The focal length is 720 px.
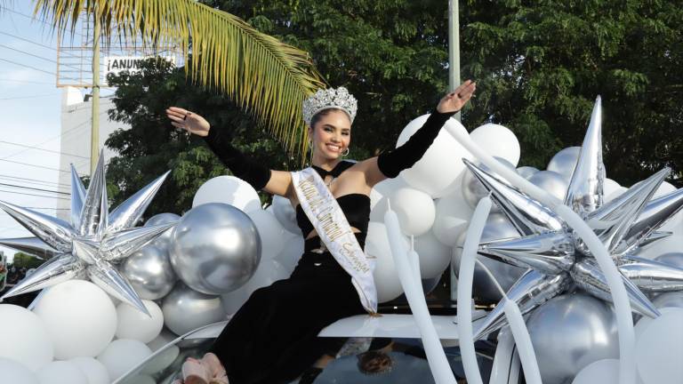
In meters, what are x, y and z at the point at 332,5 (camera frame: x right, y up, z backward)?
(-0.16, 3.26, -12.61)

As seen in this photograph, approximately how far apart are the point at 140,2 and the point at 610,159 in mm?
9171

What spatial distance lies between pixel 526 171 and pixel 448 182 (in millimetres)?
481

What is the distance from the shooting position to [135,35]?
605cm

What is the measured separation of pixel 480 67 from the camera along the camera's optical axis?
1120 cm

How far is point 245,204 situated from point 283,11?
9.28 meters

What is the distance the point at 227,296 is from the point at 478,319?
158cm

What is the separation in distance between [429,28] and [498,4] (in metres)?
1.29

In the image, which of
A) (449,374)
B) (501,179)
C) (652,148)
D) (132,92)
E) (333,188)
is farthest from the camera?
(132,92)

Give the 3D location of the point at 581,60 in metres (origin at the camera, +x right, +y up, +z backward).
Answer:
(4.04, 2.21, -12.12)

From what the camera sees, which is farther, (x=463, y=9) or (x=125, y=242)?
(x=463, y=9)

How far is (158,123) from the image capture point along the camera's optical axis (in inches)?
667

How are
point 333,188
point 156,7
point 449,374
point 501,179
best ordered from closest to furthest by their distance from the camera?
point 449,374 → point 501,179 → point 333,188 → point 156,7

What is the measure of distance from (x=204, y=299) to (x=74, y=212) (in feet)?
2.41

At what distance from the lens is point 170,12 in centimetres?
616

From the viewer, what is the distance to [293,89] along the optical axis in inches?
291

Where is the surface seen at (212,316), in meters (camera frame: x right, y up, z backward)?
(-0.62, -0.60, -3.46)

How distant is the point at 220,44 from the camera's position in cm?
661

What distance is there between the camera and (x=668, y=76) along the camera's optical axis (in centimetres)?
1190

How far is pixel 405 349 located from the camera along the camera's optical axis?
2.16 m

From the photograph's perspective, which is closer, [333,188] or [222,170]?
[333,188]

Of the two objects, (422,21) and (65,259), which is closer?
(65,259)

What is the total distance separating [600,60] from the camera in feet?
40.0
